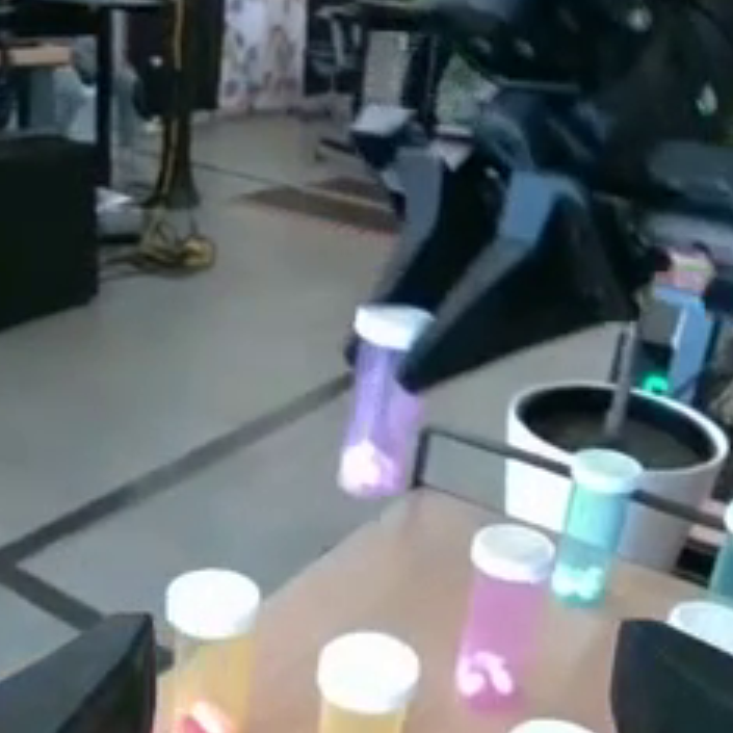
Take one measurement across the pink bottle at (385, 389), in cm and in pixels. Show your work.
Physical size ≈ 6.4 cm
Edge pixels: (374, 496), (394, 306)
Size in the image = √((394 − 374)² + (496 − 306)²) = 191 px
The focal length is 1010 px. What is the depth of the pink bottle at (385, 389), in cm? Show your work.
Distance = focal length × physical size / size in the image = 1010 × 6.4 / 191 = 33.8 cm
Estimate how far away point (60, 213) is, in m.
3.453
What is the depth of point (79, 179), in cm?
346.8
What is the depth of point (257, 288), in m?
4.012
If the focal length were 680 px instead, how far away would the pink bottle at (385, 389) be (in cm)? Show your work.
Distance = focal length × physical size / size in the image = 680 × 6.4 / 191 = 22.8 cm
